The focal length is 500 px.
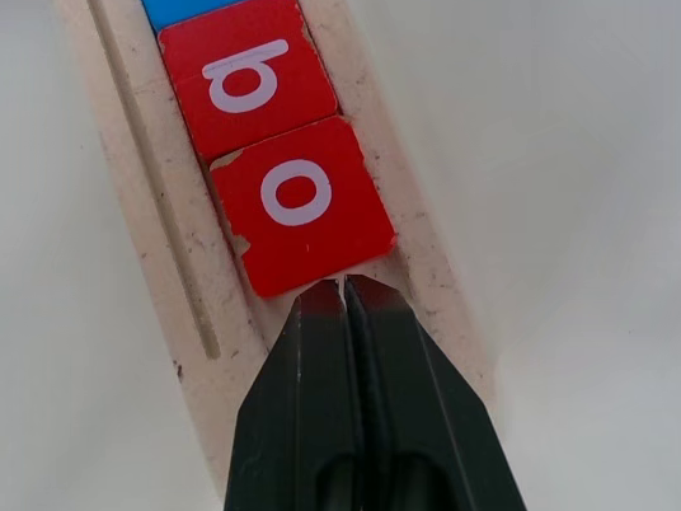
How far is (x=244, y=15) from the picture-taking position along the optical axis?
4.27 inches

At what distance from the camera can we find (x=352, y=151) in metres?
0.107

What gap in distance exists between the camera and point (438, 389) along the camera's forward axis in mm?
66

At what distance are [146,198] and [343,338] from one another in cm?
5.9

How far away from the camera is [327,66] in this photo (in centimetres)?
11.2

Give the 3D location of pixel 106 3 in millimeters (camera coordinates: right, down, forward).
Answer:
(-54, -59, 113)

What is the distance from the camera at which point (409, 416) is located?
61 mm

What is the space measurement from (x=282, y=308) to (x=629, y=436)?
3.35 inches

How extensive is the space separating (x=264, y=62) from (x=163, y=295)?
55 mm

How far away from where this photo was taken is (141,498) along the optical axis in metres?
0.111

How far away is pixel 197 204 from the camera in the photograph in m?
0.107

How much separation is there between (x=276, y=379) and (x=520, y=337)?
7.3cm

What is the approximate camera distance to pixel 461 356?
0.105m

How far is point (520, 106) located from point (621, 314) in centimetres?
5.6

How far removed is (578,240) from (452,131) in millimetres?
40

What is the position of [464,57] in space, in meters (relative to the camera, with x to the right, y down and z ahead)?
(0.032, -0.051, 0.130)

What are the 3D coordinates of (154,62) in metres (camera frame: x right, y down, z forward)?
(-0.042, -0.044, 0.111)

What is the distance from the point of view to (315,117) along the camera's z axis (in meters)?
0.108
